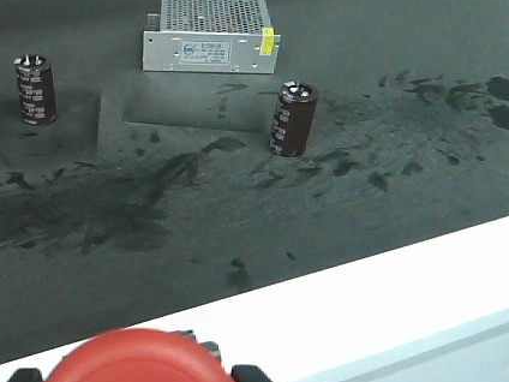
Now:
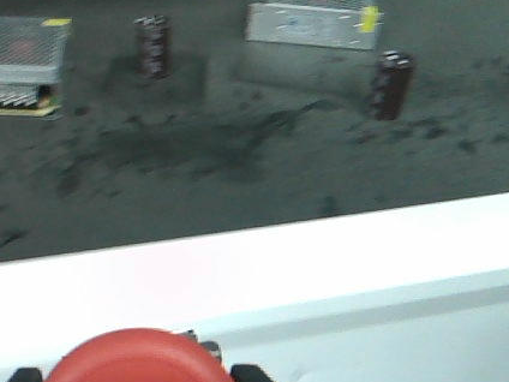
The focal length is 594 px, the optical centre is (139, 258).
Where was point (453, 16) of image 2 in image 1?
[353, 27]
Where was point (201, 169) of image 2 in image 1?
[93, 237]
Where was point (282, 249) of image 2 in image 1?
hidden
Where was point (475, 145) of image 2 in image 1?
[386, 179]
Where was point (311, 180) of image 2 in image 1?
[216, 240]
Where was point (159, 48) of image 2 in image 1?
[39, 93]
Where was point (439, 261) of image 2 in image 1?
[360, 338]
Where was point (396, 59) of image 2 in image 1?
[297, 91]
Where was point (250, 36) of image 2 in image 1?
[144, 66]
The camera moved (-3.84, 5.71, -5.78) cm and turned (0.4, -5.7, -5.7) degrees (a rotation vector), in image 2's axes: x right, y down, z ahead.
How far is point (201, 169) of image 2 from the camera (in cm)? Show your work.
Match in image 1: (93, 237)
Lens distortion: small
Corrected for the turn = (93, 237) rotated by (-0.4, 5.7, 5.7) degrees = (154, 240)
Shift in y = 240 - 169 = 71 px
Pixels from centre = 240 - 258 = -18 px
Depth = (focal length * move down - pixels from centre * move ahead) / shift = (594 * 5.71 - (-18) * (-5.78)) / 71 = (3391.74 - 104.04) / 71 = 3287.7 / 71 = 46.3 cm
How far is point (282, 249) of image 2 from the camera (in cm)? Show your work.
Match in image 1: hidden, so can't triangulate
Depth ≈ 36.6 cm
